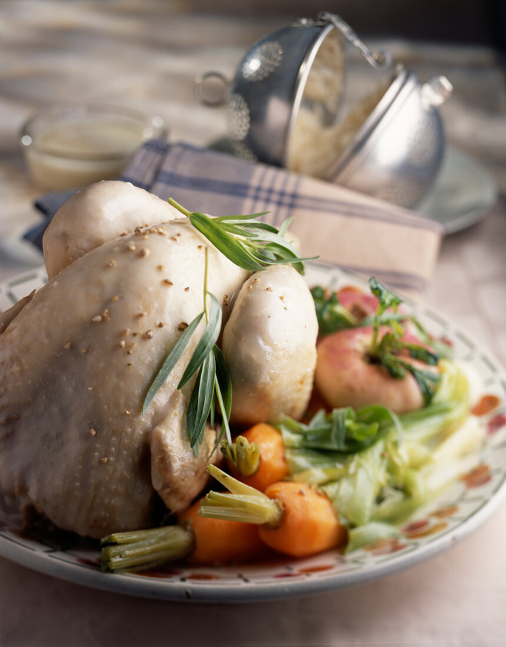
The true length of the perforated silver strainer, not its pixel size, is 184 mm.
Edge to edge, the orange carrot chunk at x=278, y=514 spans 30 mm.
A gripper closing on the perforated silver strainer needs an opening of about 105 mm.
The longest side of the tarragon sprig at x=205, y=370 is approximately 90 mm.
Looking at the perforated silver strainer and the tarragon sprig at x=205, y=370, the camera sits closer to the tarragon sprig.
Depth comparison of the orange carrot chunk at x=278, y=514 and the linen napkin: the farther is the linen napkin.
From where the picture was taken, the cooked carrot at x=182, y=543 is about 495 mm away.
